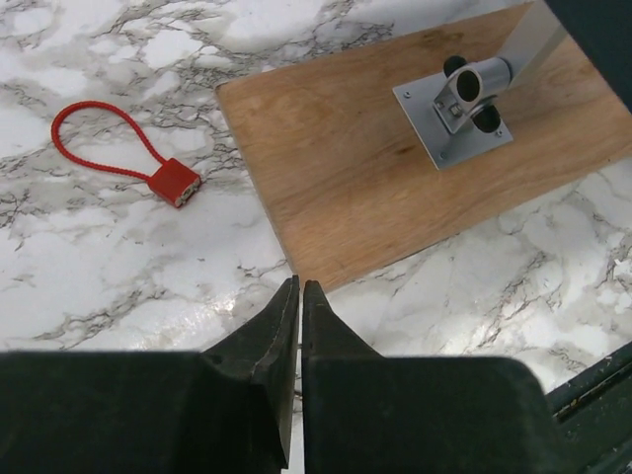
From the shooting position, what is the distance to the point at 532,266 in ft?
1.279

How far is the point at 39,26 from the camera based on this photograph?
364 mm

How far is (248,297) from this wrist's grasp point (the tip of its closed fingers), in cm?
19.4

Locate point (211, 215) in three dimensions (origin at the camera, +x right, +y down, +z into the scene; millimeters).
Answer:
(-96, -23, 346)

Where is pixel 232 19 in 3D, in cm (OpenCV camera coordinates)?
(-9.1, -23.5, 40.5)

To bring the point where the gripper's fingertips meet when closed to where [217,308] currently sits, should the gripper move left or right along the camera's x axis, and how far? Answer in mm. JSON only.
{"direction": "left", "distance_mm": 79}

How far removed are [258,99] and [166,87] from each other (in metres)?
0.090

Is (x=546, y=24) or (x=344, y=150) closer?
(x=546, y=24)

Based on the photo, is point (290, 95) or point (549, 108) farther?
point (549, 108)

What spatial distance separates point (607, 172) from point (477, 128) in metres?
0.175

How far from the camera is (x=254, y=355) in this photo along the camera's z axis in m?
0.078

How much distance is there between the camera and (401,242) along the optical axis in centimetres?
35.6

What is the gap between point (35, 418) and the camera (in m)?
0.030

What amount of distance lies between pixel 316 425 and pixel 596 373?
454 millimetres

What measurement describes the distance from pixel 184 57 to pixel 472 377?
1.402 ft

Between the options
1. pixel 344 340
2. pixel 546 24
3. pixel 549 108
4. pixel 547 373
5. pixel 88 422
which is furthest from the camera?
pixel 549 108

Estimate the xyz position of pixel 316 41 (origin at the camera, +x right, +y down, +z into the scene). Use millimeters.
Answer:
(-2, -216, 416)

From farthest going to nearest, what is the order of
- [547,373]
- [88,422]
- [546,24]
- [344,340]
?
[547,373] → [546,24] → [344,340] → [88,422]

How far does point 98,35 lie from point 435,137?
1.139 feet

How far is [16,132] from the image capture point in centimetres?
33.5

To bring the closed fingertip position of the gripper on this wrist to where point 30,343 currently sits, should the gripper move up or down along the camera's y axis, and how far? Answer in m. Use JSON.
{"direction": "down", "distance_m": 0.060}

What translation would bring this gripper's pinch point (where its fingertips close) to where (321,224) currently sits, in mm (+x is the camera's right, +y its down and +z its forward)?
(9, -34, 198)

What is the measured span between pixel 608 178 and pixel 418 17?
11.31 inches

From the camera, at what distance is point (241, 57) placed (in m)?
0.394

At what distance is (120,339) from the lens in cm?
30.7

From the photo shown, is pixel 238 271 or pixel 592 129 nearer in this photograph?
pixel 238 271

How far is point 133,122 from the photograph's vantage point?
0.347 m
